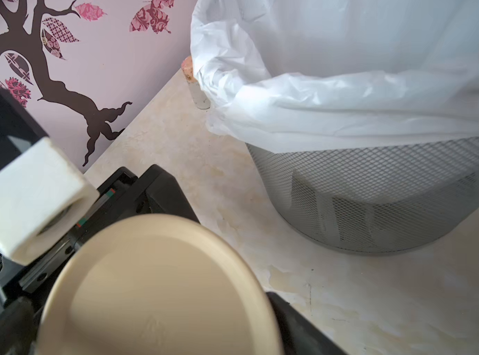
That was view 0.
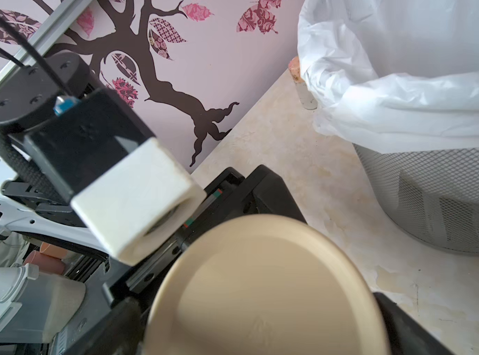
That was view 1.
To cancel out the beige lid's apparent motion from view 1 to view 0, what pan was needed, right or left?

left

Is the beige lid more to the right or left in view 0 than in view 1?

left

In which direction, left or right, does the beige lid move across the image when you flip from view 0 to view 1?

right

